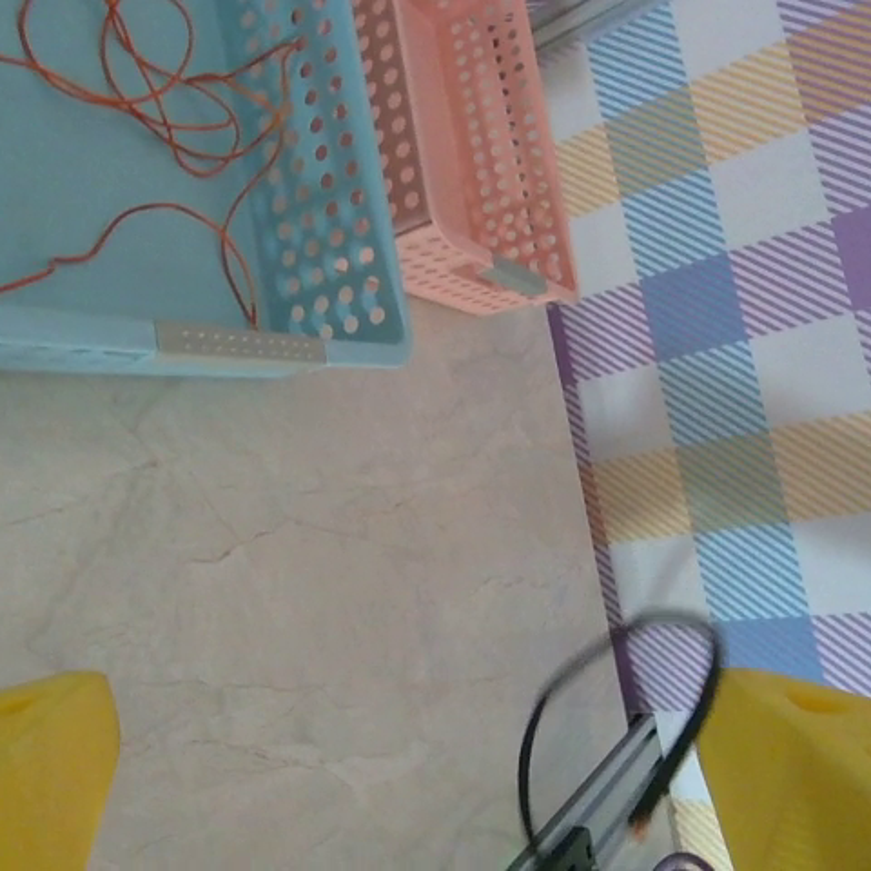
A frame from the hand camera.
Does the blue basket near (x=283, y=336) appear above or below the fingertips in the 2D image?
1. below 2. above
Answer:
2.
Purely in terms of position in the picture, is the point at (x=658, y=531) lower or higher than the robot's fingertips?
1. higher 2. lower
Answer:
1.
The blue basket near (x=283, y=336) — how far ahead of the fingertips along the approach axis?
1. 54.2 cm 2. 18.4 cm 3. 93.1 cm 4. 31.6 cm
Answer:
2.
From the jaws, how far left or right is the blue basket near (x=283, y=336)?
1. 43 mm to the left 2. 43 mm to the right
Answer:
1.
